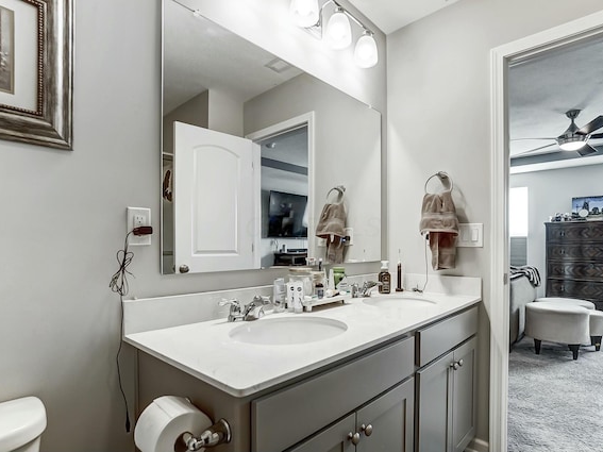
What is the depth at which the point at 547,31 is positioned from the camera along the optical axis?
1.74m

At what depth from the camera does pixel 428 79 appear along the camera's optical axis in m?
2.18

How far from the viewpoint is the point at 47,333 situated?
3.47 feet

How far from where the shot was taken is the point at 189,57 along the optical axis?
55.1 inches

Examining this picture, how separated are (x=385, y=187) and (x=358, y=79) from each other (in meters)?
0.68

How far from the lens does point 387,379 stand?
122 cm

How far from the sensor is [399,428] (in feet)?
4.20

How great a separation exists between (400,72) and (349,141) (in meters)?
0.62

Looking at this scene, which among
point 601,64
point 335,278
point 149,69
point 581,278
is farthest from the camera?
point 581,278

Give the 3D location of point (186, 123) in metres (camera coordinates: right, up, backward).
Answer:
(-0.42, 0.37, -1.37)

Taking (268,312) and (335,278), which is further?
(335,278)

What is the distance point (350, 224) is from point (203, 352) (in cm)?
125

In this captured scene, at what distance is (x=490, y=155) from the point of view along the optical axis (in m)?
1.90

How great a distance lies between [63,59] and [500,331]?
6.95ft

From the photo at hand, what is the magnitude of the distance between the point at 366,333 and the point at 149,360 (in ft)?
2.24

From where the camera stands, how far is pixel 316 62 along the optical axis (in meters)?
1.91

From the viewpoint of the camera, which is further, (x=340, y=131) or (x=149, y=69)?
(x=340, y=131)

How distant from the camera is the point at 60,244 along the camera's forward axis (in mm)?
1081

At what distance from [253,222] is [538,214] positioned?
5881mm

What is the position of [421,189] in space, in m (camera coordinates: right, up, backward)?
(0.72, 0.22, -2.19)

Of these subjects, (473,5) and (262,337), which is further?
(473,5)

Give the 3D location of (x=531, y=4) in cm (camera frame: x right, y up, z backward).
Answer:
(114, 109, -180)

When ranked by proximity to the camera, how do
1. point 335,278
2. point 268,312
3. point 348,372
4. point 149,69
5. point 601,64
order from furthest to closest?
point 601,64 → point 335,278 → point 268,312 → point 149,69 → point 348,372
